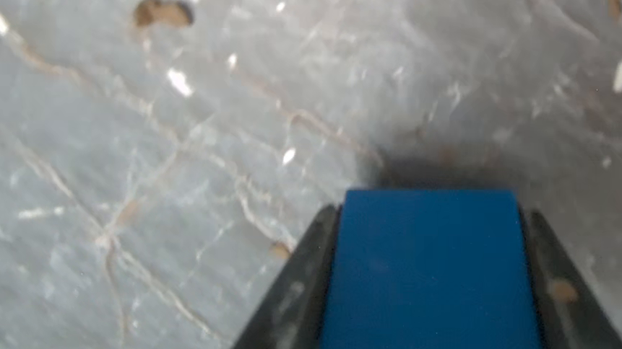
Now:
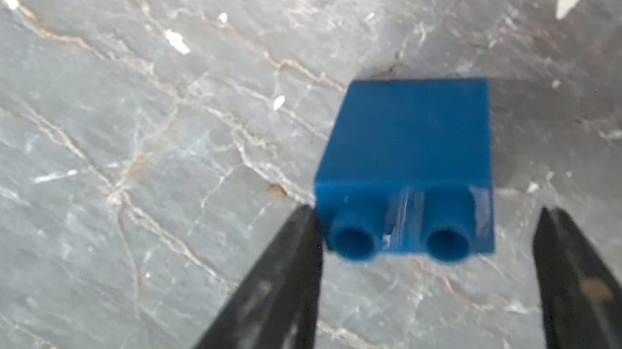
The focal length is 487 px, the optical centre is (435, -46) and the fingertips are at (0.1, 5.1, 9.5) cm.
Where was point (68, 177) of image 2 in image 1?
[54, 214]
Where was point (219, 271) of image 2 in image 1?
[212, 327]
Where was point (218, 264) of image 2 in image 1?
[211, 320]
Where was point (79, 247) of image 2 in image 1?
[62, 288]
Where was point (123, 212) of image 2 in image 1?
[111, 256]
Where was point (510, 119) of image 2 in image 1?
[550, 196]
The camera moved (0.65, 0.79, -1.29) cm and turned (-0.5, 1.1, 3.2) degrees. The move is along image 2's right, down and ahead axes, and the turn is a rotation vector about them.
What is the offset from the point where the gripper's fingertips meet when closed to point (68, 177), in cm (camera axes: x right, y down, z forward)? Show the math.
Same point in image 1: (54, 214)
Lens distortion: small
With the camera's turn undone = (54, 214) rotated by (0.5, -1.1, -3.2) degrees = (56, 234)
Shift in y = 234 − 177 = 57 px
Pixels from centre = 234 − (-46) = 280 px
Depth = (focal length × move down − pixels from centre × move ahead) / shift = (487 × 0.79 − 280 × (-1.29)) / 57 = (384.73 − (-361.2)) / 57 = 745.93 / 57 = 13.1 cm
Right of the camera ≈ -9.9 cm
Down from the camera ≈ 5.6 cm
From the fingertips = (right, down, depth) − fingertips = (-9.9, 5.6, 13.1) − (0.1, 5.1, 9.5) = (-10.0, 0.5, 3.6) cm
Between the fingers? no
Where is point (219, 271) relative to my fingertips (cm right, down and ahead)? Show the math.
Same point in image 1: (212, 327)
Lens distortion: small
With the camera's turn undone = (212, 327) rotated by (0.5, -1.1, -3.2) degrees = (223, 336)
Shift in y = 336 − 271 = 65 px
Pixels from centre = 336 − (-46) = 382 px
Depth = (focal length × move down − pixels from centre × move ahead) / shift = (487 × 0.79 − 382 × (-1.29)) / 65 = (384.73 − (-492.78)) / 65 = 877.51 / 65 = 13.5 cm
Right of the camera ≈ -6.0 cm
Down from the camera ≈ 8.2 cm
From the fingertips = (right, down, depth) − fingertips = (-6.0, 8.2, 13.5) − (0.1, 5.1, 9.5) = (-6.1, 3.1, 4.0) cm
Between the fingers? no
